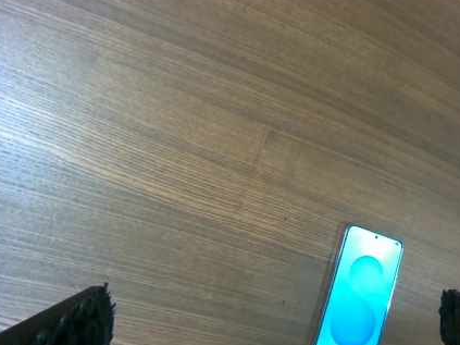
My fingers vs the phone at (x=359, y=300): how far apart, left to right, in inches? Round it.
Taken left-right from the claw, the phone at (x=359, y=300) is located 3 in to the right.
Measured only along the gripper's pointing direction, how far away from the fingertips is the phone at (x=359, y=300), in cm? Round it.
The phone at (x=359, y=300) lies ahead of the gripper tips, along the gripper axis, by 20 cm.
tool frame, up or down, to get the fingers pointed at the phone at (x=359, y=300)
To aim directly at the phone at (x=359, y=300), the end effector must shift, in its own frame, down.
